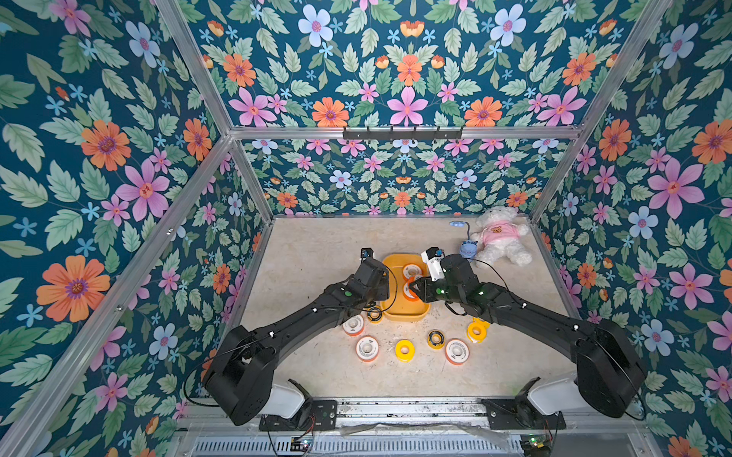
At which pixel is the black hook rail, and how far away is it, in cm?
(367, 134), 93.7 cm
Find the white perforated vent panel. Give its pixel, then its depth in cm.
(449, 445), 71.3 cm
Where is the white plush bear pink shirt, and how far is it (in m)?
(499, 234), 1.052 m
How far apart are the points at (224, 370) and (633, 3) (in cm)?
122.1
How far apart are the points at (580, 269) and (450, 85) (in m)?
0.769
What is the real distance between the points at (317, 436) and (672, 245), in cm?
100.1
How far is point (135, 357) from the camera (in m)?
0.630
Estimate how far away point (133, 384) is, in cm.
62.5
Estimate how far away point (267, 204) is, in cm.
121.1
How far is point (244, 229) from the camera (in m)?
1.094
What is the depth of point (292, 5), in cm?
69.3
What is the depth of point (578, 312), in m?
0.992
